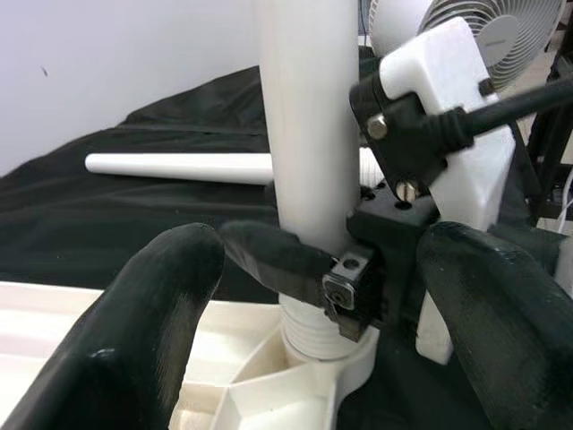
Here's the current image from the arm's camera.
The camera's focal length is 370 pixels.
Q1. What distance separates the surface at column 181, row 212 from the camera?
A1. Somewhere near 34.8 centimeters.

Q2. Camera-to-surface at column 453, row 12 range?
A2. Depth: 53.1 centimeters.

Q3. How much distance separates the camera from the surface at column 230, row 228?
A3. Close to 15.3 centimeters.

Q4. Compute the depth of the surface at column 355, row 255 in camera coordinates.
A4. It's 12.5 centimeters away.

